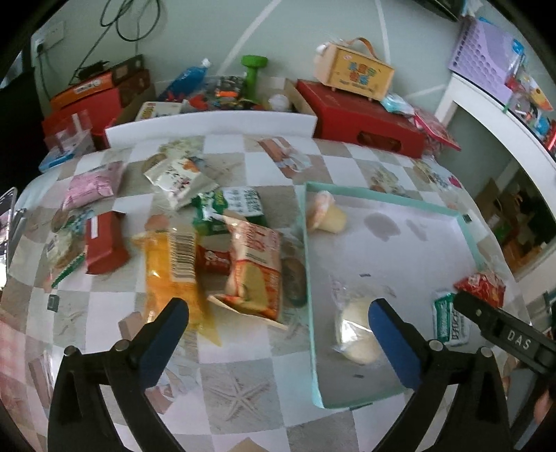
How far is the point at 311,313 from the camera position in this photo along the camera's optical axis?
160 mm

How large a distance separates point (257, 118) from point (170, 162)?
0.575ft

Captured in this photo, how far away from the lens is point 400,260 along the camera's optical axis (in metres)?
0.233

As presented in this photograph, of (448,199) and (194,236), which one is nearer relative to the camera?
(194,236)

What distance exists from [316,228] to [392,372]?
17.6 centimetres

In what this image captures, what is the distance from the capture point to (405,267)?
9.01 inches

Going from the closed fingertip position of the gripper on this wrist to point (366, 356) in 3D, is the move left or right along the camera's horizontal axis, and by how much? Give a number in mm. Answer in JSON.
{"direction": "right", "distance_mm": 70}

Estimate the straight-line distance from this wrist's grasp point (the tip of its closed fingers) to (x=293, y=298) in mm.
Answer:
69

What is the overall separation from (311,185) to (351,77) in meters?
0.462

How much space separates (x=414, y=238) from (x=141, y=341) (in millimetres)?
317

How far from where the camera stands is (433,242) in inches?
10.23

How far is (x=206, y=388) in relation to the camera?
0.453 ft

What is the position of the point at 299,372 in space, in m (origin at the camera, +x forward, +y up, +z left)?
(0.157, -0.113, -0.019)

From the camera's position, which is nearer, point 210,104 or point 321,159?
point 321,159

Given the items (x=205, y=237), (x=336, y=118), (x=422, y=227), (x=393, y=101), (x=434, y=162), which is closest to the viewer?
(x=205, y=237)

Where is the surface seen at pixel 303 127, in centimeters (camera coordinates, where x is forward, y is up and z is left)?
(35.9, 21.1, -4.9)

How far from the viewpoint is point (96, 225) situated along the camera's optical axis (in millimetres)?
172

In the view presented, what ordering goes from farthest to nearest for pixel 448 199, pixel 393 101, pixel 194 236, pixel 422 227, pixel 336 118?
1. pixel 393 101
2. pixel 336 118
3. pixel 448 199
4. pixel 422 227
5. pixel 194 236

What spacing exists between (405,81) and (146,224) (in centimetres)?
87.8

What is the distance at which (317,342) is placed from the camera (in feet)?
0.562

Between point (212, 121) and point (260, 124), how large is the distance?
85mm

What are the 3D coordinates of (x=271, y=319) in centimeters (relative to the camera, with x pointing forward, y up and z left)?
(16.5, -6.4, 0.5)

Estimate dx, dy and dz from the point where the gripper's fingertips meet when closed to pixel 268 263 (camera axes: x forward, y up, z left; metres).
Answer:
(0.048, 0.015, 0.007)

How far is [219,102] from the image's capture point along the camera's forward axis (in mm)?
419

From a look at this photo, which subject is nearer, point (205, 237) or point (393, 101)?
point (205, 237)

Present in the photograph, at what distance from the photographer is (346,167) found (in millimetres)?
320

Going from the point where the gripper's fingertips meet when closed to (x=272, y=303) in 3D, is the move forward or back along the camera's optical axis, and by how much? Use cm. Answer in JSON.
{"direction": "forward", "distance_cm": 3.4}
